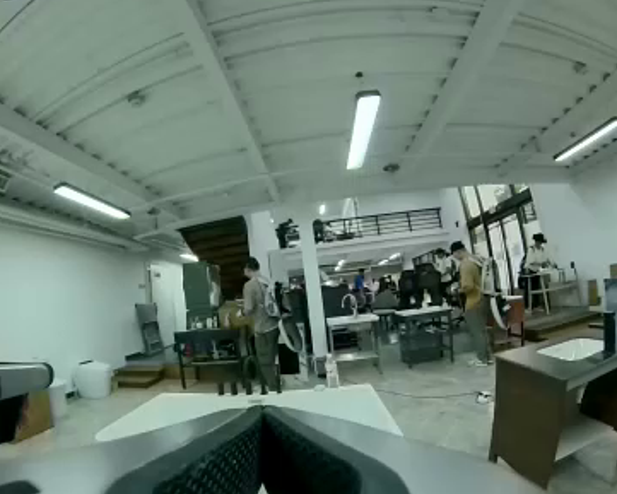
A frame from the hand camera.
> Depth estimate for the spot at pixel [108, 299], please. [feet] Digits only.
11.9
> Is the spot at pixel [332, 120] nearer the camera than the spot at pixel [137, 310], or is it the reverse?
spot at pixel [332, 120]
> At what distance from the camera does the spot at pixel [70, 387] appear, in feet? Digits only.
8.0
> Can you measure the spot at pixel [455, 407] to the spot at pixel [108, 299], in feet? Digits only.
17.0
> Give me the depth of the spot at pixel [455, 407]. [feet] Digits only.
6.3
> Estimate the camera's range to the spot at pixel [134, 320]. [feet] Digits only.
13.7
